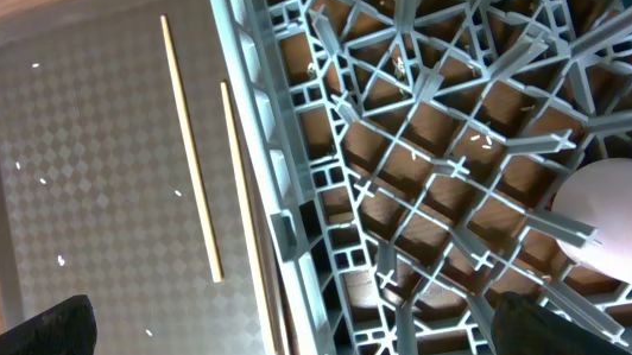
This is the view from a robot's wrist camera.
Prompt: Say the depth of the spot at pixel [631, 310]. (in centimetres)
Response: 28.3

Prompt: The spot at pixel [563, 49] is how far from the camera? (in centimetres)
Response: 27.2

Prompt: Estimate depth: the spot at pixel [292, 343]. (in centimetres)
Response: 32.8

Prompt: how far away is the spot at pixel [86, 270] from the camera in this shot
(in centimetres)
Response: 36.5

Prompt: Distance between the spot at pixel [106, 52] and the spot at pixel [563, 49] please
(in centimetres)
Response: 37.4

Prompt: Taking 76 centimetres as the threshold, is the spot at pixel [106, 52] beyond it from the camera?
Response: no

